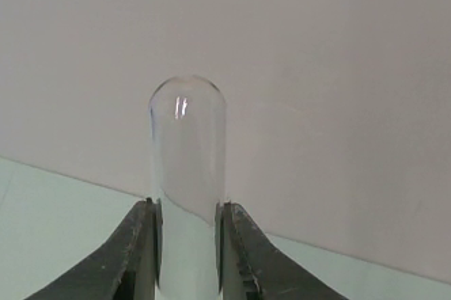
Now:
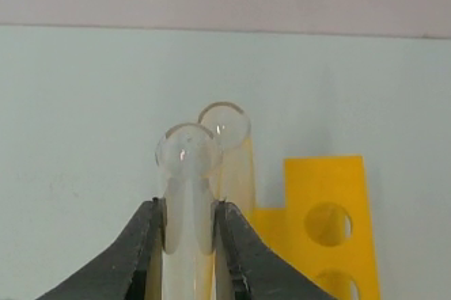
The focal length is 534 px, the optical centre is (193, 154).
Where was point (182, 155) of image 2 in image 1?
moved
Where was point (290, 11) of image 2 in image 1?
[338, 233]
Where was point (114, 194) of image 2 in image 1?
out of view
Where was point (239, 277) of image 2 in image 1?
on the gripper
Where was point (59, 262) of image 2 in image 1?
out of view
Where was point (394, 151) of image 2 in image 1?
out of view
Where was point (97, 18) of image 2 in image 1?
[150, 192]
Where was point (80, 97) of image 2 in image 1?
hidden
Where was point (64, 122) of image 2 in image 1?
hidden
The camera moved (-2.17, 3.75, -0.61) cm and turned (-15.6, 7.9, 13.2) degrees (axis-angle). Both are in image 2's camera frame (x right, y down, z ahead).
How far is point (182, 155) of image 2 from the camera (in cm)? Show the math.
In image 1: it moved, so can't triangulate
Depth: about 13.5 cm
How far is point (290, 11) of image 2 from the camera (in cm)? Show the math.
In image 1: (338, 233)
Lens distortion: small
With the camera's turn undone = (338, 233) rotated by (15.6, -7.9, -13.2) degrees = (259, 61)
Shift in y = 61 - 11 = 50 px
Pixels from centre = 61 - 154 = -93 px
Depth = (focal length * move down - pixels from centre * move ahead) / shift = (534 * 3.75 - (-93) * (-0.61)) / 50 = (2002.5 - 56.73) / 50 = 1945.77 / 50 = 38.9 cm
